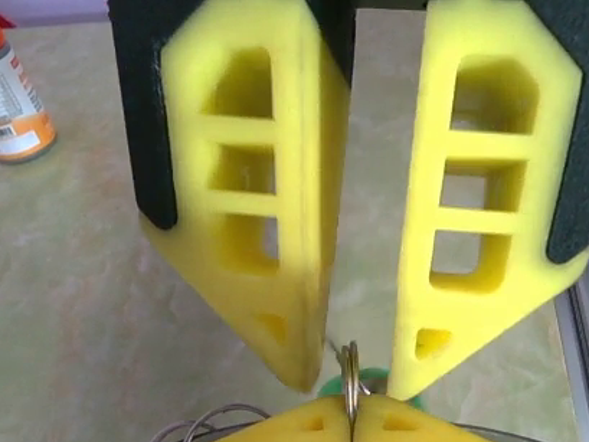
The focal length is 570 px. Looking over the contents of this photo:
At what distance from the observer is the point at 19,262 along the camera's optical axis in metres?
0.392

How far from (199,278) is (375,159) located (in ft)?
1.084

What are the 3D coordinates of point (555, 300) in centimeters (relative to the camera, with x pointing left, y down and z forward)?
(-14.2, 4.3, 29.7)

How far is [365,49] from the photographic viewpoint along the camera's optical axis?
21.15 inches

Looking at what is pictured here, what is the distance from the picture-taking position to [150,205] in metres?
0.087

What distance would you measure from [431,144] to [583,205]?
0.074ft

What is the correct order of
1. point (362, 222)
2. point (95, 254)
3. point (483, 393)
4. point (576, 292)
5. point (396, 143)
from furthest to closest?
1. point (396, 143)
2. point (95, 254)
3. point (362, 222)
4. point (576, 292)
5. point (483, 393)

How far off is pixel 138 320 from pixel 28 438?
78 millimetres

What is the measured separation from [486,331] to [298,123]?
0.137ft

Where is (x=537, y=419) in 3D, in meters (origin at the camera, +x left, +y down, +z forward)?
(-0.109, 0.089, 0.246)

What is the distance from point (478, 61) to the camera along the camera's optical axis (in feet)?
0.234

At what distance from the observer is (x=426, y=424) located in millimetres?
78

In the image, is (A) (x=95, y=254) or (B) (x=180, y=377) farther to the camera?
(A) (x=95, y=254)

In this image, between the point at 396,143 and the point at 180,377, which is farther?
the point at 396,143

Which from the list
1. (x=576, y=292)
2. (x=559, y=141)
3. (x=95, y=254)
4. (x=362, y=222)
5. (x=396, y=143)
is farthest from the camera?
(x=396, y=143)

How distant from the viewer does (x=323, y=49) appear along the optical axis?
3.21 inches

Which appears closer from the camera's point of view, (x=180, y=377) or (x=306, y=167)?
(x=306, y=167)

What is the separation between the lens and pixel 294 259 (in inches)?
3.35

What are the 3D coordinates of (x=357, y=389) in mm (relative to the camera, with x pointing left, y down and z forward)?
(-10, 26, 88)

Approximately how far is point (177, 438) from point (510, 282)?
0.233 meters

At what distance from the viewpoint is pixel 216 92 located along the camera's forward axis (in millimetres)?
84

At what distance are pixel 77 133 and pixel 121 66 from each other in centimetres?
46.3

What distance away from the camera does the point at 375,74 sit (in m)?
0.499
